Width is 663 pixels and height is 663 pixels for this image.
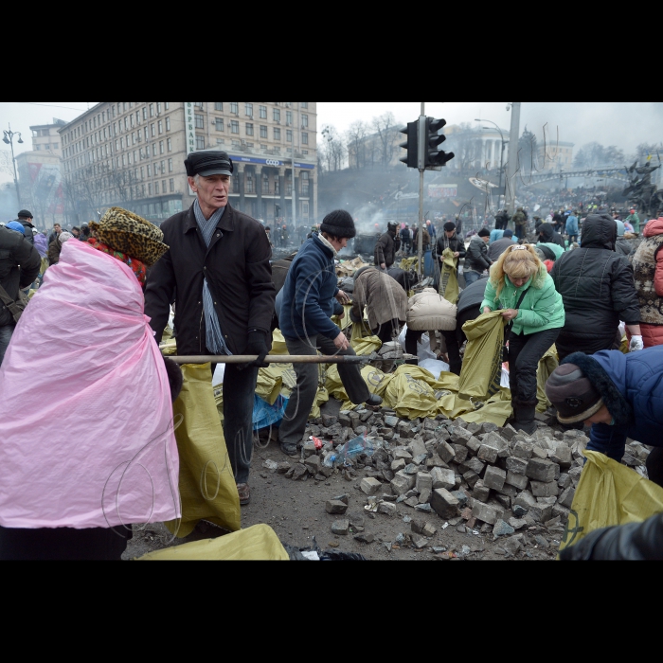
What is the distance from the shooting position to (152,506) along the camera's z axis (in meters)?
1.81

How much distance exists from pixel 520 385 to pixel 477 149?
35738 millimetres

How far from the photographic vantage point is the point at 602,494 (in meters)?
2.05

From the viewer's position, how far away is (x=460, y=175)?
4062 cm

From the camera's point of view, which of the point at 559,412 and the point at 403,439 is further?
the point at 403,439

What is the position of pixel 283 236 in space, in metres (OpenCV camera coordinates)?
(-2.97, -5.91, 30.02)

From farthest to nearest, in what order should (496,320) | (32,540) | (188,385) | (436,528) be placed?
1. (496,320)
2. (436,528)
3. (188,385)
4. (32,540)

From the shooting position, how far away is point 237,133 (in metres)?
50.8

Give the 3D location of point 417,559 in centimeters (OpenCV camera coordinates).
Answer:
(49, 131, 278)

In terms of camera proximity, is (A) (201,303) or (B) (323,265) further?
(B) (323,265)

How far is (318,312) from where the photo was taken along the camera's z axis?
11.8 ft

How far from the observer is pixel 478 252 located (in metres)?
8.13

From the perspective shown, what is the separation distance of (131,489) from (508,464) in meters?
2.49

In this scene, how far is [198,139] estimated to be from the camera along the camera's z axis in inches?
1833

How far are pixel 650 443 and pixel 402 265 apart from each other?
1149 centimetres

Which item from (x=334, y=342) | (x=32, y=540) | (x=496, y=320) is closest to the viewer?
(x=32, y=540)

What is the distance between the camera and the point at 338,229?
3641mm

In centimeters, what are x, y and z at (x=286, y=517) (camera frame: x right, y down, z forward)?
(-29, 120, 312)

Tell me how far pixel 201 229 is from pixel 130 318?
3.58ft

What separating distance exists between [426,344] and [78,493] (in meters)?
5.46

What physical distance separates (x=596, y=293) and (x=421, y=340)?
275 centimetres

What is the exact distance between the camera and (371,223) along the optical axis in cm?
4200

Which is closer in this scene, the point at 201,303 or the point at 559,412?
the point at 559,412
